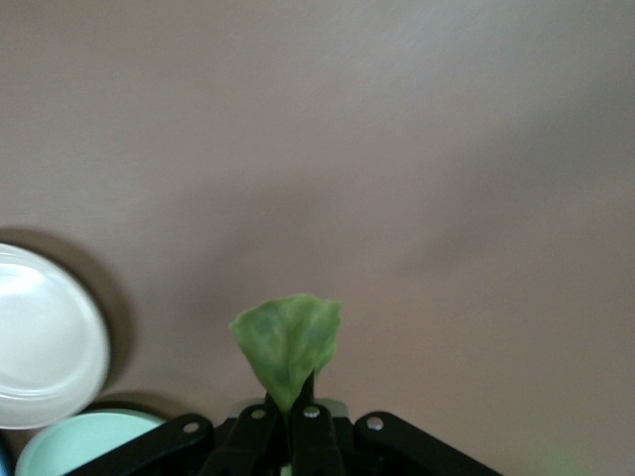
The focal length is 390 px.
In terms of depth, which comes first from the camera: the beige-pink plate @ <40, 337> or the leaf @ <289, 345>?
the leaf
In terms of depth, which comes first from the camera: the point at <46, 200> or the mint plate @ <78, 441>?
the point at <46, 200>
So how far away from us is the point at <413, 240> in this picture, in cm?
34.6 cm
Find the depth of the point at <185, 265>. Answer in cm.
34.9 cm
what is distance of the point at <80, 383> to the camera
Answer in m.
0.380 m
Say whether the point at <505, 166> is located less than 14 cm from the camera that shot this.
no
